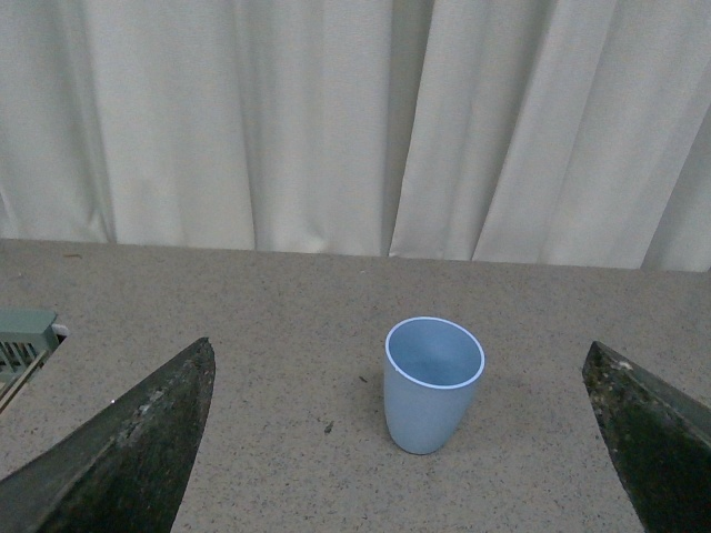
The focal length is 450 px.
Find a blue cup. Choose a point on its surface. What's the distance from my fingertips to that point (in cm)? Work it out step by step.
Where the fingertips would meet: pixel (399, 353), depth ~ 10.2 cm
Blue cup: pixel (433, 355), depth ~ 39.9 cm
Forward = object depth - fingertip depth = 39.9 - 10.2 = 29.7 cm
Right of the fingertips ~ 6.1 cm
Down from the fingertips ~ 5.6 cm
Straight-line distance = sqrt(forward**2 + right**2 + down**2) = sqrt(29.7**2 + 6.1**2 + 5.6**2) = 30.8 cm
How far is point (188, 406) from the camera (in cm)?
8.5
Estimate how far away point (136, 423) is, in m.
0.071
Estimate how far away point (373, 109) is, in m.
0.544
